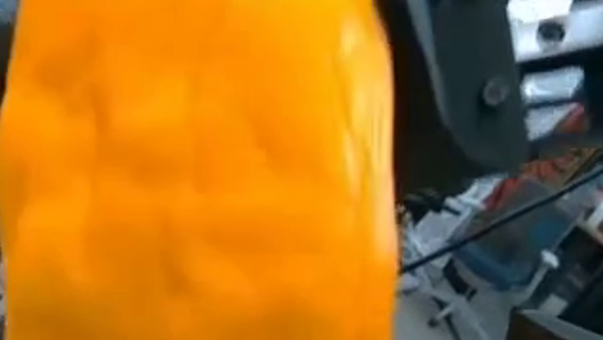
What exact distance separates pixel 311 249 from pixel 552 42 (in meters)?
0.114

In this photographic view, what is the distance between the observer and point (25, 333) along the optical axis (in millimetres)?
67

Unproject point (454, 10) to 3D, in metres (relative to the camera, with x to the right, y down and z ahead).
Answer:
(0.030, -0.032, 0.133)

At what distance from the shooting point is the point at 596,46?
0.158m

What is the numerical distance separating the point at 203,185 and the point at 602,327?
0.482 m

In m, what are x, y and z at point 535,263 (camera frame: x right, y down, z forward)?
(1.516, 0.619, 4.181)

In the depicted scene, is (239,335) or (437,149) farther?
(437,149)

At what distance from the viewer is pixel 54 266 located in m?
0.065

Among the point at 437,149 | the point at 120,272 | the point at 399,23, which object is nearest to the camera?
the point at 120,272

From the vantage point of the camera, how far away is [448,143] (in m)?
0.120

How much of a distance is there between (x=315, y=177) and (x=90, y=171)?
0.025 m

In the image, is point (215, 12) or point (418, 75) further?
point (418, 75)

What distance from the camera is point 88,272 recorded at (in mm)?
64

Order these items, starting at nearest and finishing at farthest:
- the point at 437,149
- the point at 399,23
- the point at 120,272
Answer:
the point at 120,272
the point at 399,23
the point at 437,149

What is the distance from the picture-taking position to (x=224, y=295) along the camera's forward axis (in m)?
0.065

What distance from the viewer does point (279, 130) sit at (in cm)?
6.6

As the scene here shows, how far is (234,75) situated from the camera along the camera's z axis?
0.066 metres

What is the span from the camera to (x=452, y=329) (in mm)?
4272

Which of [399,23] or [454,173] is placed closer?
[399,23]

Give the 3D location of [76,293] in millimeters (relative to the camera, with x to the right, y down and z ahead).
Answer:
(-25, 14, 65)

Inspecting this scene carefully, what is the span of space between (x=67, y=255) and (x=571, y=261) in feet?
17.786
